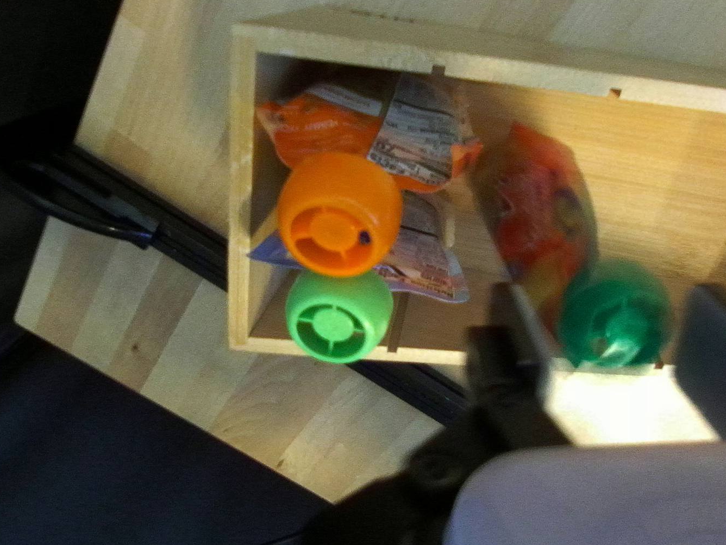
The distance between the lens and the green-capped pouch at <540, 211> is 0.191 m.
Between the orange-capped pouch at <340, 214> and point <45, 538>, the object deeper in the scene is point <45, 538>.
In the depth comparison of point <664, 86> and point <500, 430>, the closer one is point <500, 430>.
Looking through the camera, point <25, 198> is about 0.301 m away.
